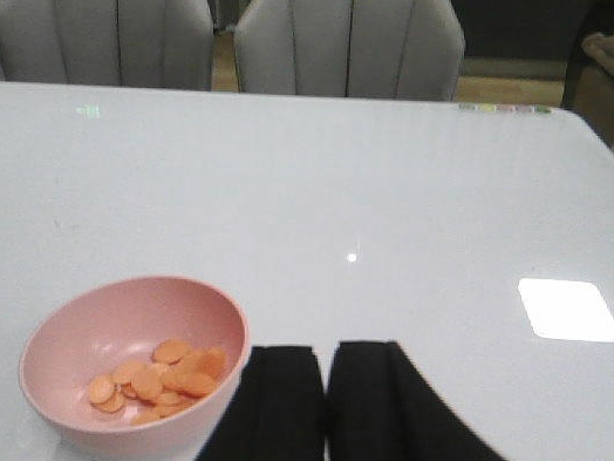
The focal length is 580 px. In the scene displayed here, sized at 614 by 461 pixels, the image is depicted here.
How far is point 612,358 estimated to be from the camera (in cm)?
43.9

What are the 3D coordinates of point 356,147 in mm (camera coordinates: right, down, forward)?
(64, -107, 737)

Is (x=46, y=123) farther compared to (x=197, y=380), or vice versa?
(x=46, y=123)

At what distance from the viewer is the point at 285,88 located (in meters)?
1.282

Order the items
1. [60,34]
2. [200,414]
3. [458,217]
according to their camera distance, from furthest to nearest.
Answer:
[60,34] > [458,217] > [200,414]

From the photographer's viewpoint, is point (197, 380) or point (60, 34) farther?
point (60, 34)

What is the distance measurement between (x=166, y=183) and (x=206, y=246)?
0.443 feet

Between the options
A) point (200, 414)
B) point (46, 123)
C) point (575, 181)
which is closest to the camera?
point (200, 414)

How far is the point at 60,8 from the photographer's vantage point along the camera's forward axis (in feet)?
4.312

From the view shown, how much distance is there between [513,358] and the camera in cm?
43.5

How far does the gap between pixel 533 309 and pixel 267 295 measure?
0.732ft

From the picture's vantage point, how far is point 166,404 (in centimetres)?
36.8

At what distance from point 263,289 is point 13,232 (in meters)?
0.253

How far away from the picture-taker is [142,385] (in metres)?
0.374

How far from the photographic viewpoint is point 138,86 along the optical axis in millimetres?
1386

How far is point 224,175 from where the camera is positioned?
664mm

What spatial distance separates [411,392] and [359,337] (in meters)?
0.358

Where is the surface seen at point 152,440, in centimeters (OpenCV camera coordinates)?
(-8.4, 11.4, 31.7)

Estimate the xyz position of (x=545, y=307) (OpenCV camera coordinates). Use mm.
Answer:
(200, 65, 485)

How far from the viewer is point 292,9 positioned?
1.252 m

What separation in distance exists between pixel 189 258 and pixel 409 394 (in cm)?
45.1

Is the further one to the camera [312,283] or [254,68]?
[254,68]

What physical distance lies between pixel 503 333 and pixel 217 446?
1.350 ft
